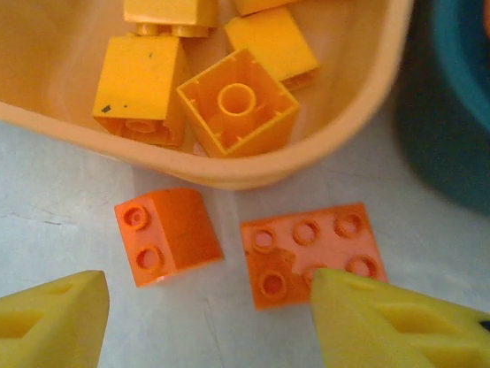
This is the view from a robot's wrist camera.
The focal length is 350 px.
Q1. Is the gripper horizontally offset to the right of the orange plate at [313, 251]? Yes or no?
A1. No.

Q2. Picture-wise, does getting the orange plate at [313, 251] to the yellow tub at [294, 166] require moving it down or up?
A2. Up.

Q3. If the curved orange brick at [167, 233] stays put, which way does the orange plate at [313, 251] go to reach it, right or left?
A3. Left.

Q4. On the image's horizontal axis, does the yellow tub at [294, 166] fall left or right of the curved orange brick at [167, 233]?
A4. Right.

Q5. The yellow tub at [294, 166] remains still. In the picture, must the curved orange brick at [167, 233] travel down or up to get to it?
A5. Up.

